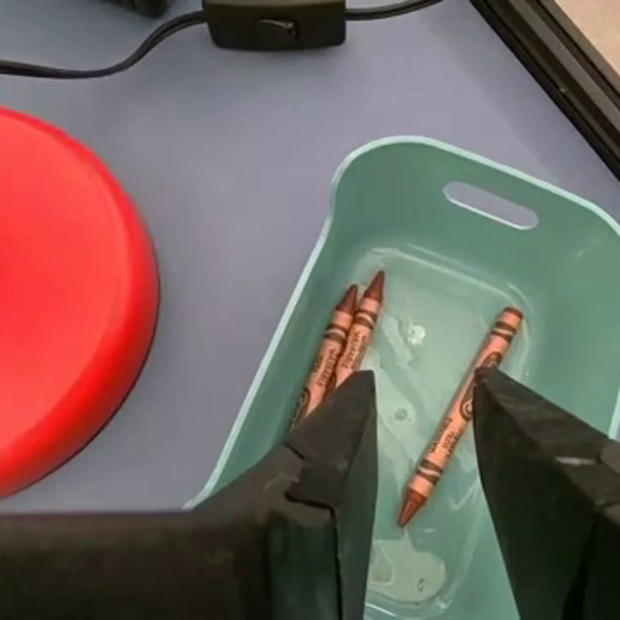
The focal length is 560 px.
- Give me the depth of the green tray at (467,264).
- 22.5 cm
- Is my end effector aligned on the green tray at (467,264) inside 1.2 cm? Return a boolean.
- false
